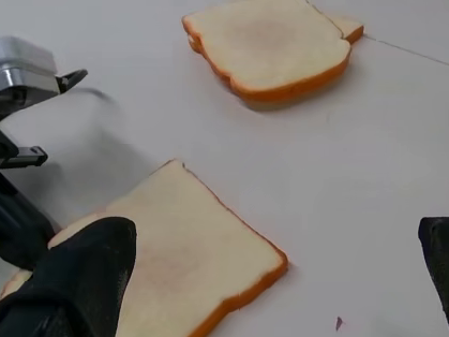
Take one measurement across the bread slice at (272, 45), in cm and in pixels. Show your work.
Real size ≈ 10.7 cm
Edge pixels: (211, 66), (334, 25)
Size in pixels = sqrt((334 - 211)^2 + (66 - 25)^2) = 130 px
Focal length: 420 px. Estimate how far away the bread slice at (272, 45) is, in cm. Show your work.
Distance from the camera = focal length * real size / size in pixels = 420 * 10.7 / 130 = 34.6 cm
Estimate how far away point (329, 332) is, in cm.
20.5
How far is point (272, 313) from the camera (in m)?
0.216
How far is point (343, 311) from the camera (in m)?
0.211
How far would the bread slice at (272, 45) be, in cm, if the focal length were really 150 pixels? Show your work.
Distance from the camera = focal length * real size / size in pixels = 150 * 10.7 / 130 = 12.3 cm
